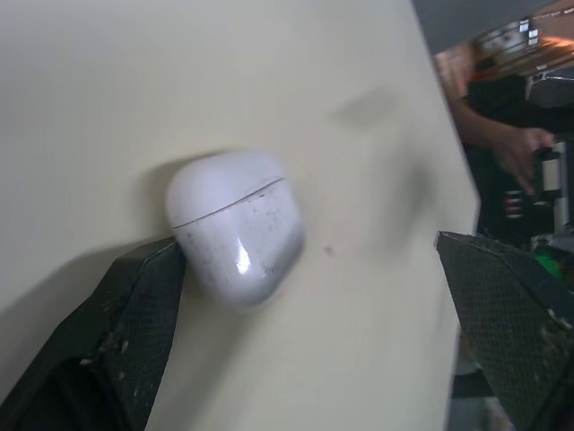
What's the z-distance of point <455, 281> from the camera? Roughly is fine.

From the lens, point <455, 281> is about 9cm away.

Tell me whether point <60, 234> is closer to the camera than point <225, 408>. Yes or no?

Yes.

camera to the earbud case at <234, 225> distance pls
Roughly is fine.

The camera depth at the earbud case at <234, 225> is 9cm.

